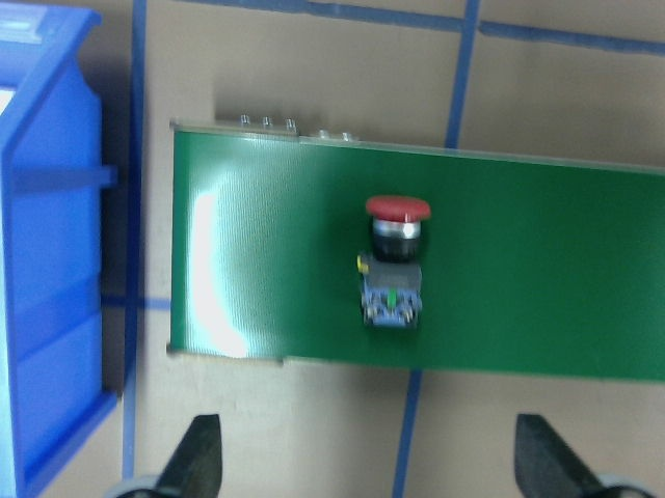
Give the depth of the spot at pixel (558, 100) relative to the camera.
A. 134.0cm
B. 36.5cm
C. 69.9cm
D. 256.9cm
B. 36.5cm
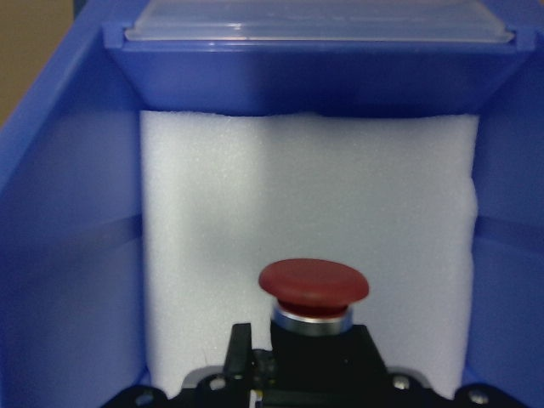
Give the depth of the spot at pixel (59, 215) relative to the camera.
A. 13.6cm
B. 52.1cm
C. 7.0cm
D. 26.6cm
A. 13.6cm
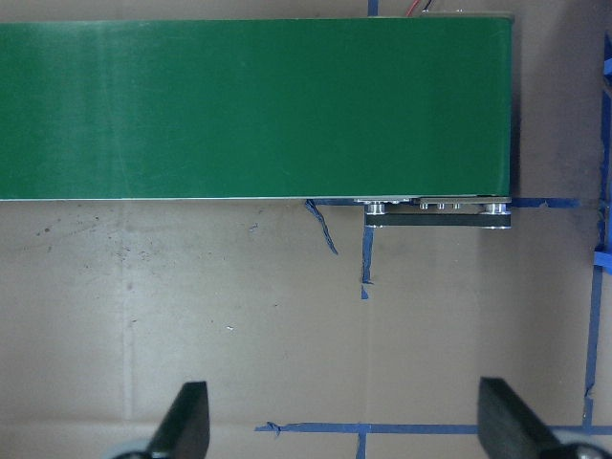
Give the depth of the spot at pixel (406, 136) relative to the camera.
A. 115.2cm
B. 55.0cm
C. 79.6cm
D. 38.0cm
D. 38.0cm
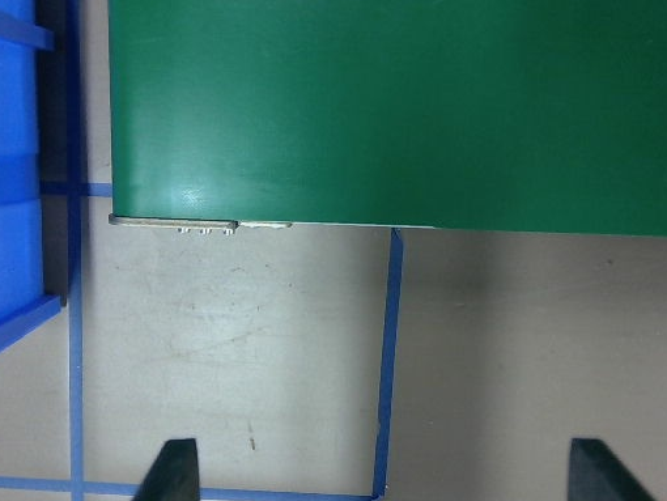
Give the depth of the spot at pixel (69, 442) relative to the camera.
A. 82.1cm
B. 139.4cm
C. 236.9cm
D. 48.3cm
D. 48.3cm
